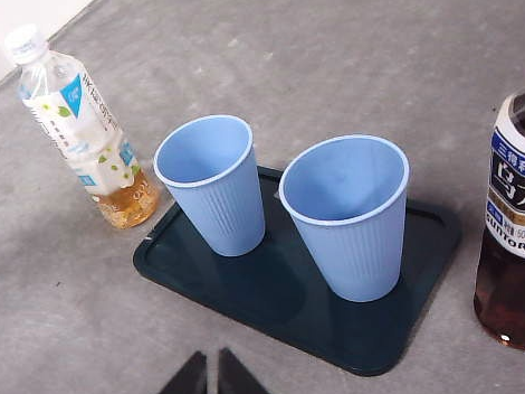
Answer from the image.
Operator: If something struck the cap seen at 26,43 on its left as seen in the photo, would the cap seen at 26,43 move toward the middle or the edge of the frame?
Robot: The middle
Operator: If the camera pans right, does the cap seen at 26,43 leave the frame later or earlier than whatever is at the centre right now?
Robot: Earlier
